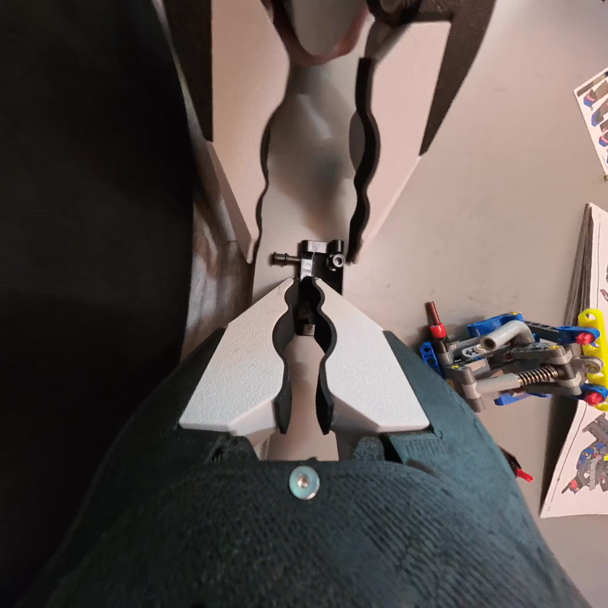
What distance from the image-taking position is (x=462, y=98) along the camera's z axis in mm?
185

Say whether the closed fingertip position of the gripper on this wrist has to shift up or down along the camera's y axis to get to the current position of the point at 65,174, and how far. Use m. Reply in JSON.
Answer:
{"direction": "up", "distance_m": 0.034}

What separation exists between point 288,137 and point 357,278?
0.310ft

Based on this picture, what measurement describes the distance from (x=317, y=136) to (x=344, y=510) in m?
0.180

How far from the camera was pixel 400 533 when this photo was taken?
0.142ft

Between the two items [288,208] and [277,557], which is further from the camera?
[288,208]

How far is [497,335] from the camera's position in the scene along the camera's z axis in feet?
0.446

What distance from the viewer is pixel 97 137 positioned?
10.4 cm

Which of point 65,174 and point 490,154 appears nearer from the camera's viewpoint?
point 65,174

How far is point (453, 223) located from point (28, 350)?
238mm

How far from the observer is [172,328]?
0.135 metres

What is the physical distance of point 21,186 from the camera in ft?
0.281

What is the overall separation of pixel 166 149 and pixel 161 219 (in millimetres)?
35

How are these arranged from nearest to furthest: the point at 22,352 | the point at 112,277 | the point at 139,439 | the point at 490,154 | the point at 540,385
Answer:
the point at 139,439 < the point at 22,352 < the point at 112,277 < the point at 540,385 < the point at 490,154

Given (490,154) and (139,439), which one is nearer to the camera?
(139,439)

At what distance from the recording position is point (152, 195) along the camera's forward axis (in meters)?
0.123

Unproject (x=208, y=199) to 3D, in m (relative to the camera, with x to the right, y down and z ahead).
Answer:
(-0.056, -0.061, 0.149)

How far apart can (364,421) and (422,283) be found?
14.0 centimetres

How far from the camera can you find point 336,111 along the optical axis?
16.1 centimetres

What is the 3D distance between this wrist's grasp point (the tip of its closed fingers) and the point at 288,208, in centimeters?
4.4

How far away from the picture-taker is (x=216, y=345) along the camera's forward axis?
87 millimetres

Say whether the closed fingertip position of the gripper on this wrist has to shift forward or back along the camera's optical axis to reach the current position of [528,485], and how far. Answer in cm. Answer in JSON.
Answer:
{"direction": "forward", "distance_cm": 5.4}

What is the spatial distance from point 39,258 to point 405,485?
5.14 inches

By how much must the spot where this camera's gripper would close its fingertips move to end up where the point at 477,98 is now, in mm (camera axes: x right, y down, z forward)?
(128, -138, 36)

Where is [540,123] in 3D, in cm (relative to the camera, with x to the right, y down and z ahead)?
(19.0, -14.5, 20.5)

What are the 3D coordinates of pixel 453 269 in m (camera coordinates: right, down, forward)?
(0.108, -0.025, 0.185)

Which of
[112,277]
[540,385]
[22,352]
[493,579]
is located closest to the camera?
[493,579]
